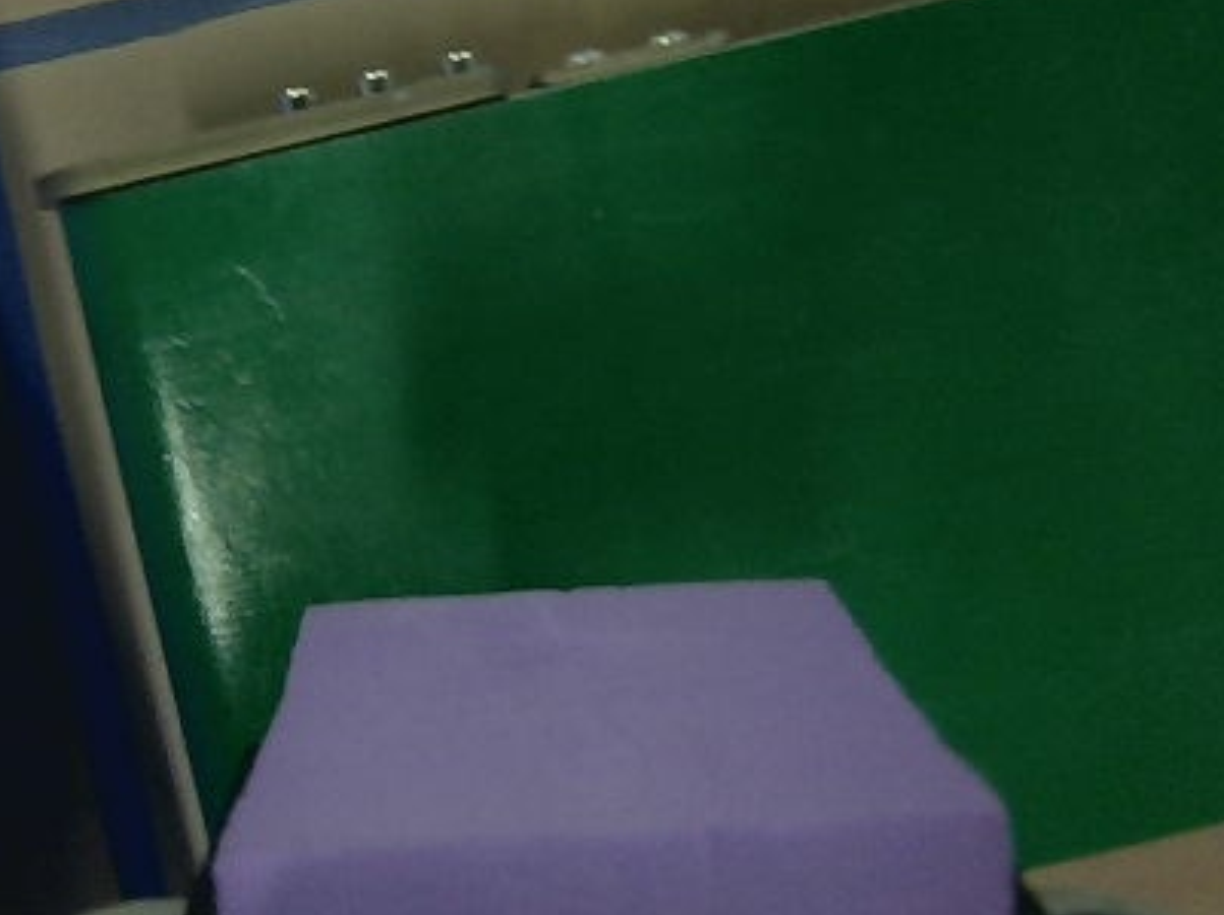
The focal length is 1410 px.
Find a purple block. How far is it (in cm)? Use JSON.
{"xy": [587, 809], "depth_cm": 11.8}
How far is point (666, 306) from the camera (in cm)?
23.5
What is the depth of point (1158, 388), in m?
0.23
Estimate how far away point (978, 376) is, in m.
0.24
